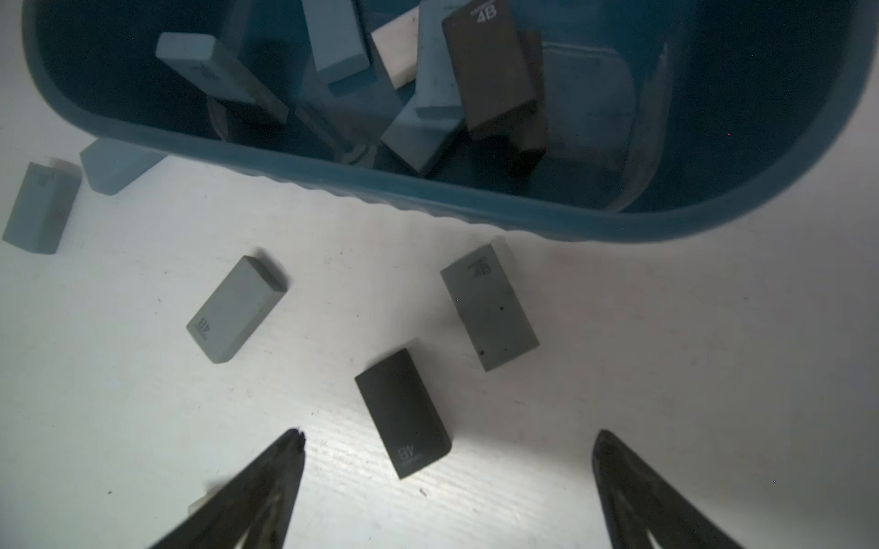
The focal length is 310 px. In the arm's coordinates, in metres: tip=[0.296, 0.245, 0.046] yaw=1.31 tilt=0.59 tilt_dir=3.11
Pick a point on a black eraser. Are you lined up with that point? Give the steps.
Black eraser: at (401, 408)
Going straight down, the gripper lands at: (458, 406)
Gap right in the image ≈ -0.024 m
Gap up in the image ≈ 0.001 m
Image right, in the arm's axes = (cos(yaw), sin(yaw)) = (cos(1.31), sin(1.31)) = (0.258, 0.966)
Image up, in the arm's axes = (-sin(yaw), cos(yaw)) = (-0.966, 0.258)
Move = gap right × image right + gap up × image up = -0.024 × (0.258, 0.966) + 0.001 × (-0.966, 0.258) = (-0.007, -0.023) m
Goal = tip + move = (0.296, 0.245) + (-0.007, -0.023) = (0.289, 0.222) m
Length of the move = √((-0.007)² + (-0.023)²) = 0.024 m
Lined up (within 0.02 m)? 0.024 ≥ 0.02, so no
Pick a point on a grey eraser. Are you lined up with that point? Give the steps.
Grey eraser: at (248, 292)
Going straight down, the gripper lands at: (458, 406)
Gap right in the image ≈ -0.100 m
Gap up in the image ≈ 0.047 m
Image right, in the arm's axes = (cos(yaw), sin(yaw)) = (cos(1.31), sin(1.31)) = (0.258, 0.966)
Image up, in the arm's axes = (-sin(yaw), cos(yaw)) = (-0.966, 0.258)
Move = gap right × image right + gap up × image up = -0.100 × (0.258, 0.966) + 0.047 × (-0.966, 0.258) = (-0.071, -0.084) m
Goal = tip + move = (0.296, 0.245) + (-0.071, -0.084) = (0.225, 0.161) m
Length of the move = √((-0.071)² + (-0.084)²) = 0.110 m
Lined up (within 0.02 m)? 0.110 ≥ 0.02, so no
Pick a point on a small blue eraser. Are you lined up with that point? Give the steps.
Small blue eraser: at (337, 19)
Going straight down, the gripper lands at: (458, 406)
Gap right in the image ≈ -0.058 m
Gap up in the image ≈ 0.170 m
Image right, in the arm's axes = (cos(yaw), sin(yaw)) = (cos(1.31), sin(1.31)) = (0.258, 0.966)
Image up, in the arm's axes = (-sin(yaw), cos(yaw)) = (-0.966, 0.258)
Move = gap right × image right + gap up × image up = -0.058 × (0.258, 0.966) + 0.170 × (-0.966, 0.258) = (-0.179, -0.012) m
Goal = tip + move = (0.296, 0.245) + (-0.179, -0.012) = (0.117, 0.233) m
Length of the move = √((-0.179)² + (-0.012)²) = 0.179 m
Lined up (within 0.02 m)? 0.179 ≥ 0.02, so no
